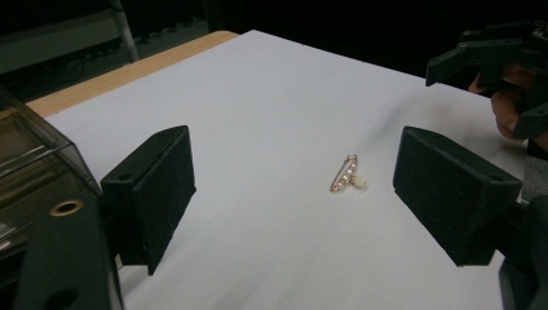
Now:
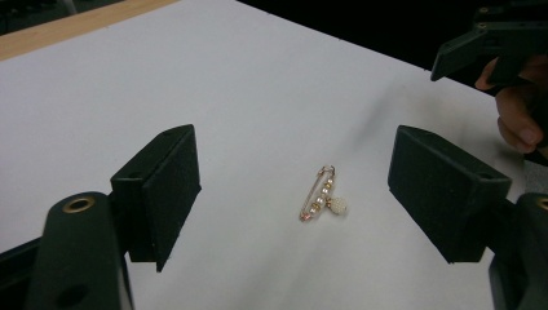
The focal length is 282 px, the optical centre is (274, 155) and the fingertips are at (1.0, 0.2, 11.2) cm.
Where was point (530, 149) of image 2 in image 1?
[520, 138]
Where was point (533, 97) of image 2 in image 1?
[522, 98]
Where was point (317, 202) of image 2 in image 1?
[343, 178]
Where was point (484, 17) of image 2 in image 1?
[467, 38]
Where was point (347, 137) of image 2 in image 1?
[367, 136]
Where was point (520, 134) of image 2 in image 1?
[509, 127]
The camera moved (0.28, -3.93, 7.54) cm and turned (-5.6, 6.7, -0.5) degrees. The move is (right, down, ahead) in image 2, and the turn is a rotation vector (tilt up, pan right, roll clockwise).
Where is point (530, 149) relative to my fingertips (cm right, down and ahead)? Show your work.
In image 1: (520, 138)
Lens distortion: small
Corrected for the turn = (520, 138) rotated by (5.6, -6.7, 0.5) degrees = (469, 115)
Parallax in x = 469 - 530 = -61 px
Pixels from centre = 469 - 274 = 195 px
Depth = (focal length * move right - pixels from centre * move ahead) / parallax = (282 * 0.28 - 195 * 7.54) / (-61) = (78.96 - 1470.3) / (-61) = -1391.34 / (-61) = 22.8 cm
Right of the camera ~ 21.0 cm
Down from the camera ~ -0.5 cm
Offset = (right, down, depth) - fingertips = (21.0, -0.5, 22.8) - (1.0, 0.2, 11.2) = (20.0, -0.7, 11.6) cm
Between the fingers? no
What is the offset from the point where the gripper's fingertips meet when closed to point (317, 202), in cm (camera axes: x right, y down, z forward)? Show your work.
In image 1: (343, 178)
Lens distortion: small
Corrected for the turn = (343, 178) rotated by (5.6, -6.7, 0.5) degrees = (309, 151)
Parallax in y = 151 - 202 = -51 px
Pixels from centre = 151 - 155 = -4 px
Depth = (focal length * move down - pixels from centre * move ahead) / parallax = (282 * (-3.93) - (-4) * 7.54) / (-51) = (-1108.26 - (-30.16)) / (-51) = -1078.1 / (-51) = 21.1 cm
Right of the camera = (x - centre x) * depth / focal length = (317 - 274) * 21.1 / 282 = 3.2 cm
Down from the camera = (y - centre y) * depth / focal length = (202 - 155) * 21.1 / 282 = 3.5 cm
Offset = (right, down, depth) - fingertips = (3.2, 3.5, 21.1) - (1.0, 0.2, 11.2) = (2.2, 3.3, 9.9) cm
Between the fingers? no
